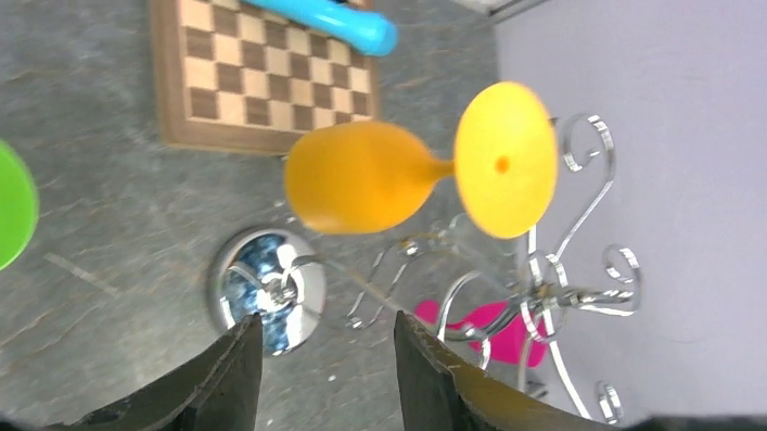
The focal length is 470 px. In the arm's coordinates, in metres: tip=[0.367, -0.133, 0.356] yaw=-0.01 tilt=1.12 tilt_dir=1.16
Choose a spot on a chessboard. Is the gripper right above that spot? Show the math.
Chessboard: pixel (261, 81)
Spot straight below the gripper: (84, 312)
Offset right in the picture ≈ 0.157 m
Offset up in the picture ≈ 0.249 m
Picture right, in the arm's axes = (cos(yaw), sin(yaw)) = (cos(-0.01), sin(-0.01)) = (1.000, -0.010)
Picture up, in the arm's axes = (-sin(yaw), cos(yaw)) = (0.010, 1.000)
Move = offset right · picture right + offset up · picture up = 0.157 · (1.000, -0.010) + 0.249 · (0.010, 1.000) = (0.159, 0.247) m
Target = tip + move = (0.367, -0.133) + (0.159, 0.247) = (0.526, 0.114) m
Distance to move = √(0.159² + 0.247²) = 0.294 m
Lined up (within 0.02 m)? 0.294 ≥ 0.02, so no
